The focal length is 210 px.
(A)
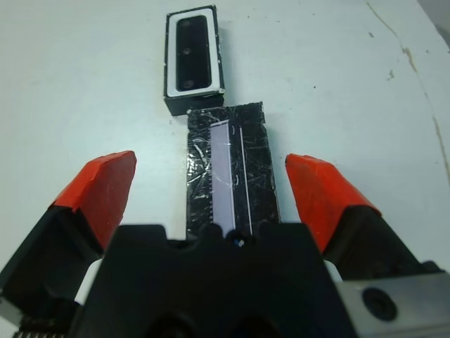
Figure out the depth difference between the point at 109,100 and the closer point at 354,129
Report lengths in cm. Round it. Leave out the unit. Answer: 4
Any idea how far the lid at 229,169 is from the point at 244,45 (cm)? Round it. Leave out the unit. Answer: 15
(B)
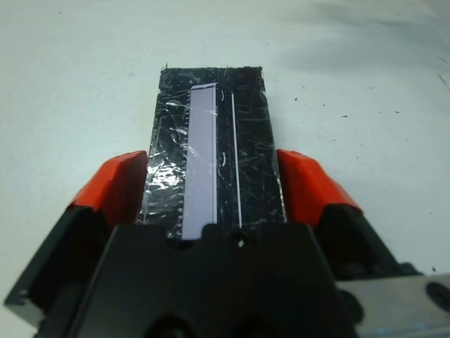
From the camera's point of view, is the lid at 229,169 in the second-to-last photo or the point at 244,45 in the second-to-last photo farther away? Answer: point at 244,45 in the second-to-last photo
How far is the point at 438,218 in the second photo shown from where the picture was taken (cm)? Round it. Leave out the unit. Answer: 11
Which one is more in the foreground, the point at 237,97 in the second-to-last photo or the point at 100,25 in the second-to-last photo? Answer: point at 237,97 in the second-to-last photo
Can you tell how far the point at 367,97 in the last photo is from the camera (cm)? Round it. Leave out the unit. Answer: 15
